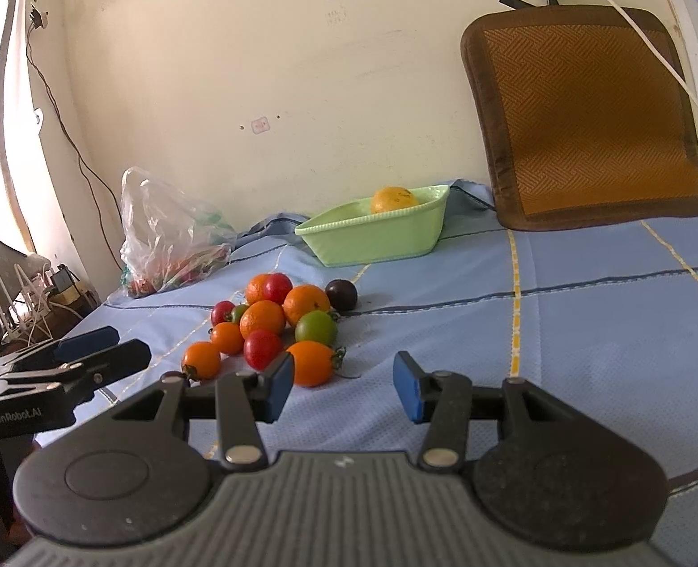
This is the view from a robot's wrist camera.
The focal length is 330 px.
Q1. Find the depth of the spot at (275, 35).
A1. Approximately 417 mm.

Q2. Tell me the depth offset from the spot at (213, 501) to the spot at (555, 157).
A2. My estimate is 320 mm.

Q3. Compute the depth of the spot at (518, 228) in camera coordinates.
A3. 335 mm or so.

